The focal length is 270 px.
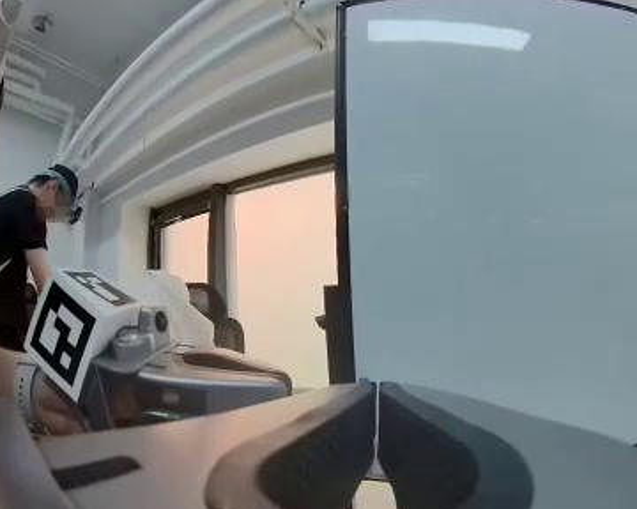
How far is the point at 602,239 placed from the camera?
0.827 ft

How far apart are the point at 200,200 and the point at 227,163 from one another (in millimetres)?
546

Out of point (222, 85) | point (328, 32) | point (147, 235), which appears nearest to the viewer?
point (328, 32)

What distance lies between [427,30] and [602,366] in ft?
2.12

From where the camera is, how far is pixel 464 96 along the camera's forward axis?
0.35 meters

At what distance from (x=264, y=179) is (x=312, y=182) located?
323 millimetres

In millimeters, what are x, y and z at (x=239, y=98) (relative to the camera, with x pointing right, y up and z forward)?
(-417, 769, 1247)

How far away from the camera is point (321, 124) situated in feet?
3.62

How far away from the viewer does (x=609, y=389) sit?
22.5 centimetres

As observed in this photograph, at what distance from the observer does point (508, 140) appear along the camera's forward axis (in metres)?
0.32

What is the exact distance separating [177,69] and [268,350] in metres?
1.54

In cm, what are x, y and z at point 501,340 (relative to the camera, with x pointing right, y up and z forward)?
(25.2, -12.3, 30.6)

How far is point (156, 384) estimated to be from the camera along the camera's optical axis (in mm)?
163

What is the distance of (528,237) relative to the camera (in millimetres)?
300

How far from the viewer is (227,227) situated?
1798 mm

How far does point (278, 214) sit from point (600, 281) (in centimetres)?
154.1

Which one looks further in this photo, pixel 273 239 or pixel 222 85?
pixel 273 239

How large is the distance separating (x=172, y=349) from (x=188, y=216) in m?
1.97

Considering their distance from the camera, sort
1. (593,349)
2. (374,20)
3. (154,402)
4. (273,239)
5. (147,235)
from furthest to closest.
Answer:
(147,235)
(273,239)
(374,20)
(593,349)
(154,402)

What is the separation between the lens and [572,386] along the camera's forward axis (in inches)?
9.97

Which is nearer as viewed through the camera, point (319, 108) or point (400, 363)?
point (400, 363)

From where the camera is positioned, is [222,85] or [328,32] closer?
[328,32]

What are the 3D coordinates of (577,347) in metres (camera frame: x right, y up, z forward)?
(0.364, -0.138, 0.257)
